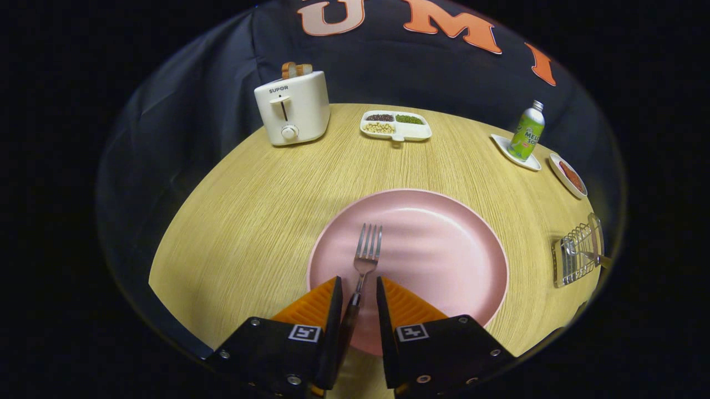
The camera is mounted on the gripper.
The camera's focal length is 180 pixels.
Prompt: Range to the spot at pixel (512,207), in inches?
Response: Around 8.5 inches

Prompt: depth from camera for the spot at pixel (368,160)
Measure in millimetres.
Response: Around 293 millimetres

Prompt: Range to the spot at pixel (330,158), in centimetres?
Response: Around 30.1 centimetres

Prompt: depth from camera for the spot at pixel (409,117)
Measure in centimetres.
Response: Around 39.7 centimetres

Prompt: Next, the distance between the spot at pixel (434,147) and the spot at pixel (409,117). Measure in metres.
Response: Around 0.146 metres

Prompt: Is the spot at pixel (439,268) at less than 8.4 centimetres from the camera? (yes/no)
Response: No

